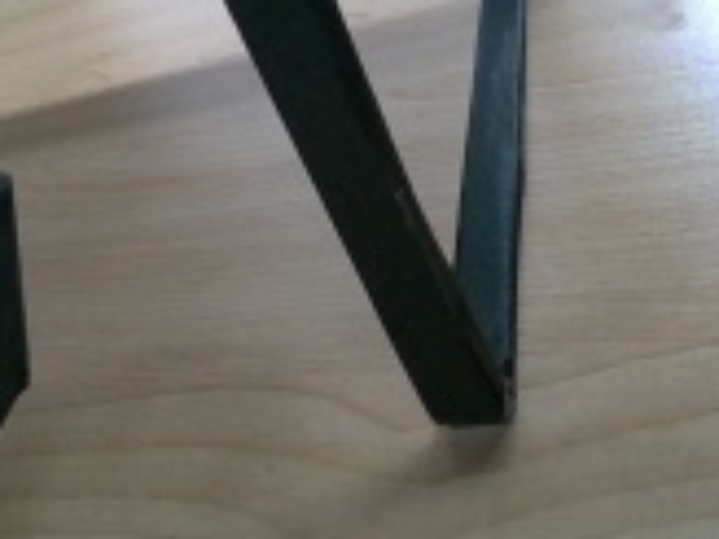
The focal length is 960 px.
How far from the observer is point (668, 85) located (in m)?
0.213

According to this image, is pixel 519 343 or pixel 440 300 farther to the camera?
pixel 519 343

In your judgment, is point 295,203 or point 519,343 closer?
point 519,343

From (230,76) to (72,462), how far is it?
0.480ft

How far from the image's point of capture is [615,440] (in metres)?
0.153

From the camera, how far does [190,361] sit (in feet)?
0.659

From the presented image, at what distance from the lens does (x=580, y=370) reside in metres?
0.164

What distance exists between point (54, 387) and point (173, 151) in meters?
0.087

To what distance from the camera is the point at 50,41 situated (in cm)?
38.2

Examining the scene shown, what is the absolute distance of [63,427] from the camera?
0.200m

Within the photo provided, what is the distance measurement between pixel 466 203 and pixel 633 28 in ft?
0.232

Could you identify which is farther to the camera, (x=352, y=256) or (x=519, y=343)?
(x=519, y=343)

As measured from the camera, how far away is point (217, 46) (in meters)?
0.318

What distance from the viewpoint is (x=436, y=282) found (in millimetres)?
140

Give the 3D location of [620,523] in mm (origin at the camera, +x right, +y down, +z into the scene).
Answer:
(37, 36, 143)

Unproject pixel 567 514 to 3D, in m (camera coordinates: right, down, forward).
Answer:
(0.030, 0.036, 0.147)

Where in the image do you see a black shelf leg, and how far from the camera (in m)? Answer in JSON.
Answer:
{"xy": [335, 89], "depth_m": 0.117}

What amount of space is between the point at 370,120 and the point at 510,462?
0.064 meters
